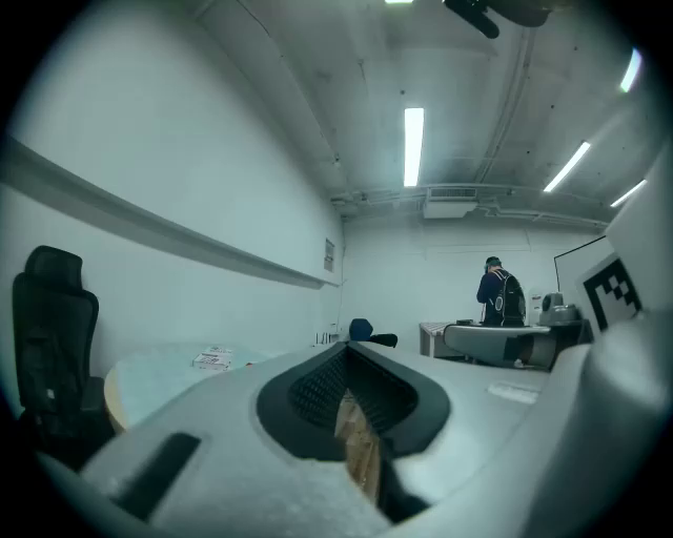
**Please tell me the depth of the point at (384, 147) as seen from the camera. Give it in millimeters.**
Its depth is about 1872 mm.

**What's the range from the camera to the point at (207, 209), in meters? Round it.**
I'd say 0.83 m.

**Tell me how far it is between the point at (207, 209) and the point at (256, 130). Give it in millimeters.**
949 mm or so.

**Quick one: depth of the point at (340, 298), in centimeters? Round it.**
About 321 cm from the camera.

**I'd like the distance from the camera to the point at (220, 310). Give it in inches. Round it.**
Maybe 41 in.

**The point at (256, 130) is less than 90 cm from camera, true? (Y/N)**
N.

